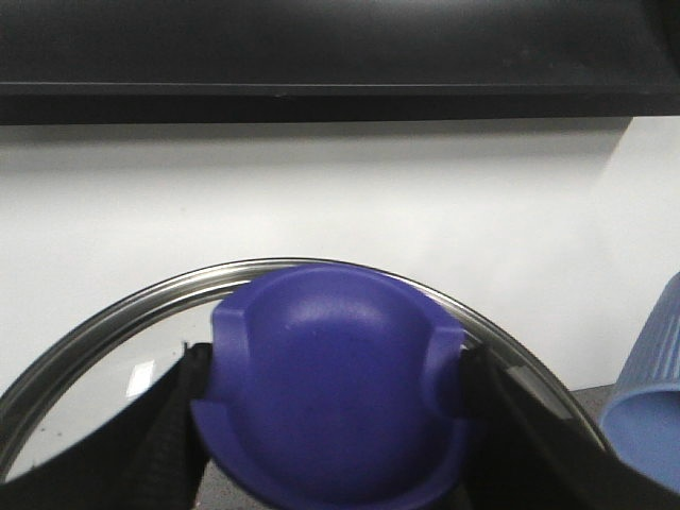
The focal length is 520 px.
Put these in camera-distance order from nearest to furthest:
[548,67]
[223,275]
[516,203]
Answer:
[223,275] → [548,67] → [516,203]

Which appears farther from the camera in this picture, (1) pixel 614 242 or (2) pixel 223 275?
(1) pixel 614 242

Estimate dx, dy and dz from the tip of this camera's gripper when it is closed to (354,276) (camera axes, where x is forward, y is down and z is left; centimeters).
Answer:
(0.7, -2.3, -0.4)

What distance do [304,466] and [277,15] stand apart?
27.5 cm

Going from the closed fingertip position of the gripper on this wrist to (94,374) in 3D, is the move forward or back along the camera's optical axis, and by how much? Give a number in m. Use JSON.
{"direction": "forward", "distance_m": 0.036}

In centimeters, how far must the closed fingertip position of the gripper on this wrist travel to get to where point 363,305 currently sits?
1.8

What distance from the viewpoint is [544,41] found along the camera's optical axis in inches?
13.85

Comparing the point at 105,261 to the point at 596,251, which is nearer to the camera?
the point at 105,261

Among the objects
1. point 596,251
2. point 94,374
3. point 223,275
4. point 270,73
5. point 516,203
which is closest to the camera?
point 94,374

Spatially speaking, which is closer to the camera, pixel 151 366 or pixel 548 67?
pixel 151 366

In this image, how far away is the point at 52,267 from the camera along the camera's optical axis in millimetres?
359

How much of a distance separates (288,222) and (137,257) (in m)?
0.110

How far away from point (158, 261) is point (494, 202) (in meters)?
0.271

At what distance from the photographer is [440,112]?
1.098ft

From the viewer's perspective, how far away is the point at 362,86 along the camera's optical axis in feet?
1.027

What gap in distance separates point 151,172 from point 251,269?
202mm

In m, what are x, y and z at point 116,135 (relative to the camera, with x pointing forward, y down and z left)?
(0.342, -0.064, 0.145)

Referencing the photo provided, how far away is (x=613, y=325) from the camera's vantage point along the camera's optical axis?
20.84 inches

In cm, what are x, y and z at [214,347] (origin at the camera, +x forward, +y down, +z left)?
(10.4, 2.2, 2.5)

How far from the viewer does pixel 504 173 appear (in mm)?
432

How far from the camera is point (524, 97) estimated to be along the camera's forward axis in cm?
34.2

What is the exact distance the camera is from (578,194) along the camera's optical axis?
45.8 cm

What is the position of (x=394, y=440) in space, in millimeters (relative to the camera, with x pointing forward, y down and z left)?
(101, 39, -10)

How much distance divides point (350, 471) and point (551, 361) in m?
0.487

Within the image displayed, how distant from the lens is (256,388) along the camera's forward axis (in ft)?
0.340

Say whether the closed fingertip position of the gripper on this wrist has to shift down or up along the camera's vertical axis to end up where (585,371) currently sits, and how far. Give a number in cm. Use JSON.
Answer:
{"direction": "down", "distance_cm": 10.9}

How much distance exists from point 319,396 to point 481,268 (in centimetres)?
37.4
